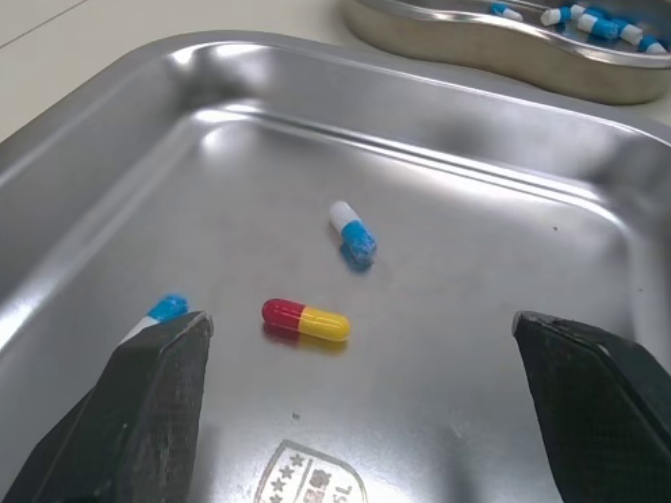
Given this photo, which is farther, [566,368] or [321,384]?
[321,384]

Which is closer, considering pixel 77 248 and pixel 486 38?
pixel 77 248

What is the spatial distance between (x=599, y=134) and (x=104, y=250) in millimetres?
162

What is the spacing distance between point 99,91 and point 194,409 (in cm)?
11.5

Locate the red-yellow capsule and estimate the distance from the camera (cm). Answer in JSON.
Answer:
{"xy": [306, 319], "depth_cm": 13.3}

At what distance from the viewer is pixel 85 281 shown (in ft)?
0.458

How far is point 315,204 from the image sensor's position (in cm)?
17.1

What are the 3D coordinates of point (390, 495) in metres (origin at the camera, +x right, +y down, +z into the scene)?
(0.011, 0.050, 0.107)

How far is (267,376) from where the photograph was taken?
0.124 metres

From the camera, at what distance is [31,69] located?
0.709 feet

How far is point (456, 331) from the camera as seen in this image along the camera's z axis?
13.9cm

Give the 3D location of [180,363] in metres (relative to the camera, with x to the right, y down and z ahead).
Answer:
(-0.026, 0.019, 0.089)

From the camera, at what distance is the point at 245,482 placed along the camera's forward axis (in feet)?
0.348

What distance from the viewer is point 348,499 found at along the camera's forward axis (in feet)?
0.348

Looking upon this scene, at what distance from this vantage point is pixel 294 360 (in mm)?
128

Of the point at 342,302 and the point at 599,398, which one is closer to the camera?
the point at 599,398

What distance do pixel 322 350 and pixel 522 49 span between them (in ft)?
0.566
